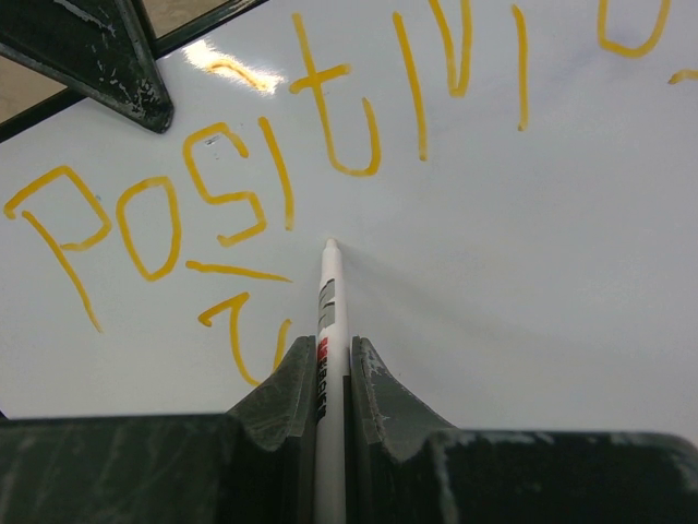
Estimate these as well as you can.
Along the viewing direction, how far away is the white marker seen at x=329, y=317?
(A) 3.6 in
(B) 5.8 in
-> B
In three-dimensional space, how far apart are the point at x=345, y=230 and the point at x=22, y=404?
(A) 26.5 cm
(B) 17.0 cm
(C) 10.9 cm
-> B
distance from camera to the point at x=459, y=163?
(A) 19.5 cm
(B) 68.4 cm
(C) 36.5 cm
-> A
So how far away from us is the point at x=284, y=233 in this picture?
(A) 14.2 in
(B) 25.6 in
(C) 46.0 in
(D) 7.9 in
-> D
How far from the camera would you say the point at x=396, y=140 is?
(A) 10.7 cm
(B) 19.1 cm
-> B
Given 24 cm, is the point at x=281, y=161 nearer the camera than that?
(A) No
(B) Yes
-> B
